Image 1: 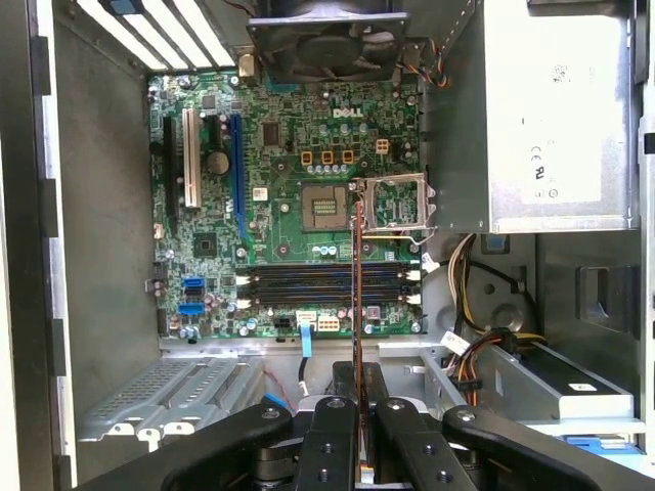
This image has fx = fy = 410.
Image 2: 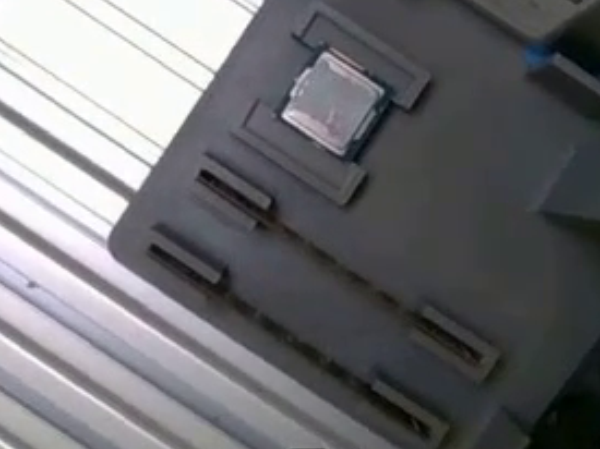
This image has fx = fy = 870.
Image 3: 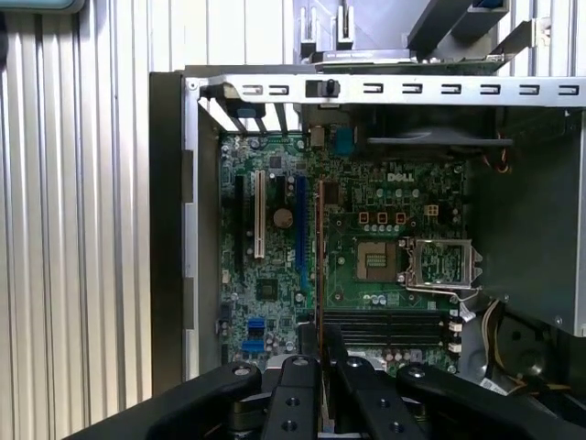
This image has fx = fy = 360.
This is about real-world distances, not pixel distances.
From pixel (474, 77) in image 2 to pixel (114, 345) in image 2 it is 0.191 metres.
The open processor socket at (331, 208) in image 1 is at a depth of 0.363 metres.
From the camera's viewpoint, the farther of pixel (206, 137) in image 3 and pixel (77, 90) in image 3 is pixel (77, 90) in image 3.
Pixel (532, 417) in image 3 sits 0.083 metres from the camera.
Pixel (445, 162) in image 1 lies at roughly 0.307 metres from the camera.
